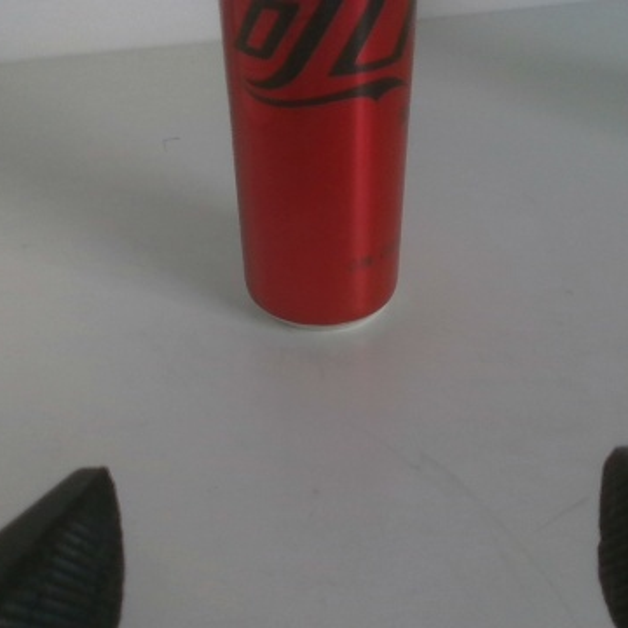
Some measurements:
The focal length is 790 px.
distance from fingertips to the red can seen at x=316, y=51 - 138 mm
